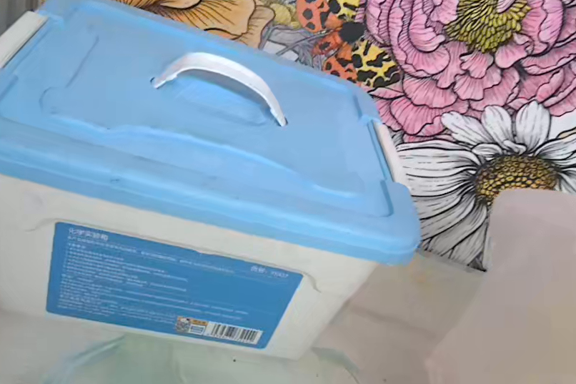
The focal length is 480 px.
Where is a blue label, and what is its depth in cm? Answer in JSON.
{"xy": [123, 279], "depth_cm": 35.5}
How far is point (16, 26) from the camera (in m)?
0.378
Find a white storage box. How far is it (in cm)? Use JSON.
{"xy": [195, 199], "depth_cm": 30.2}
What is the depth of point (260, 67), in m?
0.473
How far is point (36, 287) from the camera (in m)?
0.354
